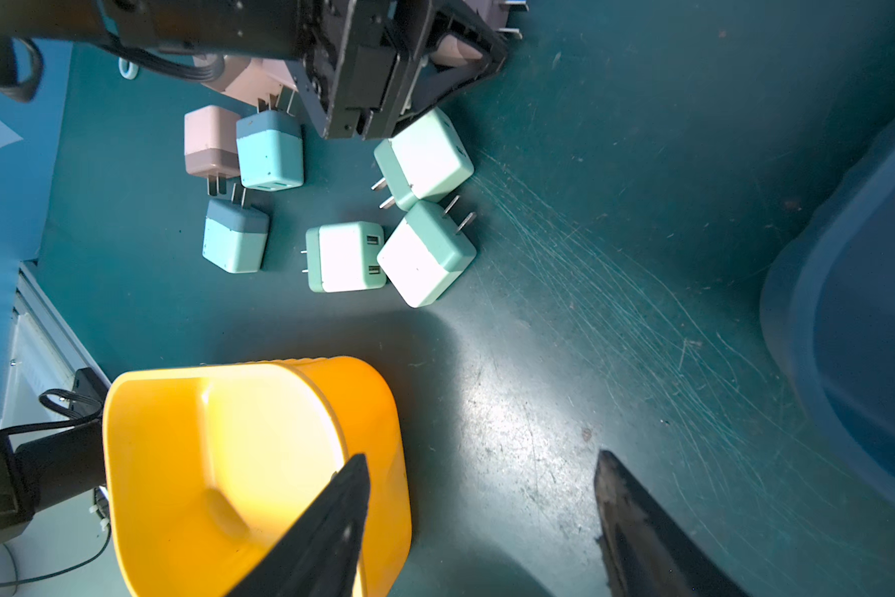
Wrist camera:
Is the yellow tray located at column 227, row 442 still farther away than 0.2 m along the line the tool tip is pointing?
no
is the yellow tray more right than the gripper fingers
no
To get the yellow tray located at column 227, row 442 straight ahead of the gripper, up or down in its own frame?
down
